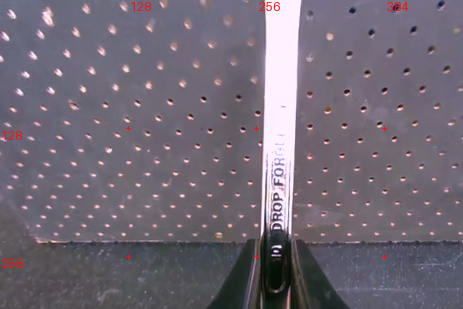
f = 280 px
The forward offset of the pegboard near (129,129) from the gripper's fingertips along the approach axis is 13.0 cm.
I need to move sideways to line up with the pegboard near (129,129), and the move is 12.0 cm to the left.
